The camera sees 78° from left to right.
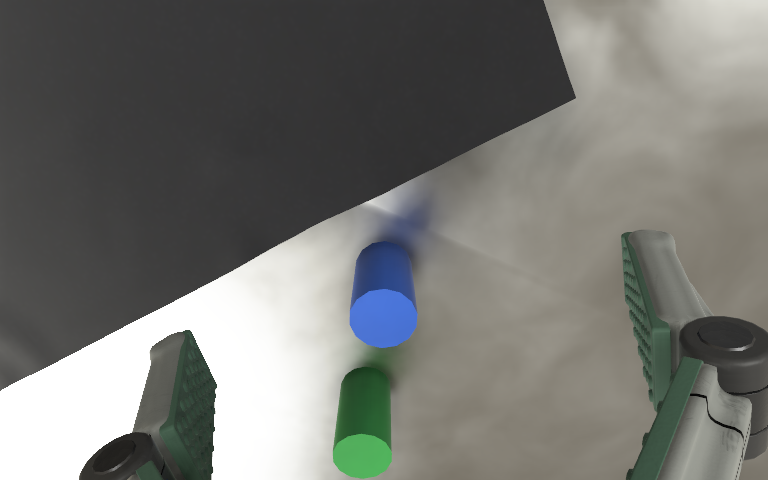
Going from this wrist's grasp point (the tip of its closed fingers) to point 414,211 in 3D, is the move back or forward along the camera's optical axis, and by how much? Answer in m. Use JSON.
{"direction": "forward", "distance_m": 0.054}

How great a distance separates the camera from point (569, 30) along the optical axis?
182 mm

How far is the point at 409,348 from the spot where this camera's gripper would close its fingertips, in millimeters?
88

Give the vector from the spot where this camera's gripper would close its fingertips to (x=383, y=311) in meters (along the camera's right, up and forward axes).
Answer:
(-0.007, -0.003, 0.022)

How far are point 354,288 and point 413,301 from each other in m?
0.025

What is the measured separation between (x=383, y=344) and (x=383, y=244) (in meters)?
0.048

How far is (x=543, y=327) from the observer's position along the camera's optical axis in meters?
0.234

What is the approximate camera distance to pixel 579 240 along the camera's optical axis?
21.6 cm

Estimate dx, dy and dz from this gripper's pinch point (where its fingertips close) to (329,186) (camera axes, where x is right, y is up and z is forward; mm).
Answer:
(-30, 47, 49)

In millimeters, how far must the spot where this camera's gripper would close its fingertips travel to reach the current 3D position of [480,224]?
74

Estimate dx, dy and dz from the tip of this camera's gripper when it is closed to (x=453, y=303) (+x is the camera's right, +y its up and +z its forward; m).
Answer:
(0.027, -0.006, 0.072)

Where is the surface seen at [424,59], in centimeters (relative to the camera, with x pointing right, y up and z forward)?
(1.6, 7.0, 18.5)

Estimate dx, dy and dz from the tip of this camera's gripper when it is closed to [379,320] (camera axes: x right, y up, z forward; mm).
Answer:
(-8, -6, 23)

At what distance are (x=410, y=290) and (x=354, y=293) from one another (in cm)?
2.2

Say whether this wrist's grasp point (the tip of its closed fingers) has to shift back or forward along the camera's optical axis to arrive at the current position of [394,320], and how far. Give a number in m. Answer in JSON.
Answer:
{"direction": "forward", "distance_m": 0.023}

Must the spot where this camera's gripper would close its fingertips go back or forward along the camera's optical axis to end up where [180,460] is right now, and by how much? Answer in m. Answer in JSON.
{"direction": "back", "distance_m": 0.040}

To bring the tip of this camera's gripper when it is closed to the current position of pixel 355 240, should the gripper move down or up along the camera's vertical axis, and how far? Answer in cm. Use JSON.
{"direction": "up", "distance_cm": 2.4}

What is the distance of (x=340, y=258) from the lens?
0.220 meters

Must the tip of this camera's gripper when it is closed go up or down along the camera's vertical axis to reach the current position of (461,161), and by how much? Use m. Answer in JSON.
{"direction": "up", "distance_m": 0.057}

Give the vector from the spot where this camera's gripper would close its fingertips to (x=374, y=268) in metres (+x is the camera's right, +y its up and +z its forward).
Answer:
(-0.011, 0.013, 0.035)
